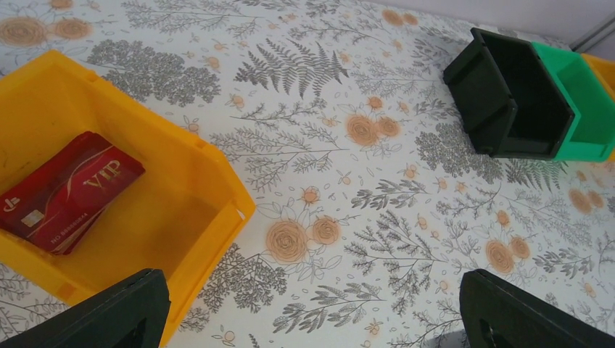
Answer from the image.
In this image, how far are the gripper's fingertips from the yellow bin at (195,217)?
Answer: 20.4 centimeters.
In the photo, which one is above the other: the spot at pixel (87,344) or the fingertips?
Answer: The fingertips.
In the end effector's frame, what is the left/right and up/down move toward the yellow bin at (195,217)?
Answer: Left: 10.3 centimeters and down: 7.9 centimeters.
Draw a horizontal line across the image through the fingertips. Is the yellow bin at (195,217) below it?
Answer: No.
